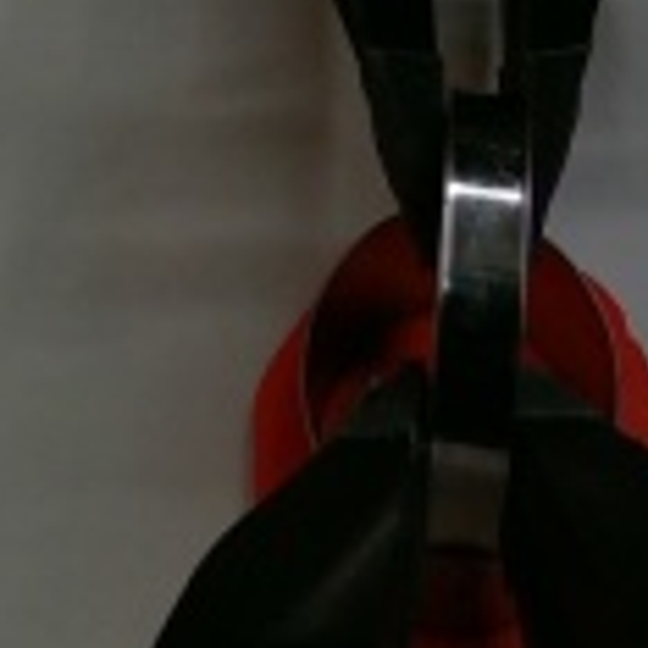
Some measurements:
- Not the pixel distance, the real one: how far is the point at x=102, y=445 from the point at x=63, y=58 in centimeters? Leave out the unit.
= 9.3
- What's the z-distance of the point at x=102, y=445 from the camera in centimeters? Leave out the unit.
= 20.4
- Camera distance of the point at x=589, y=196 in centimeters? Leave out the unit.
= 21.2
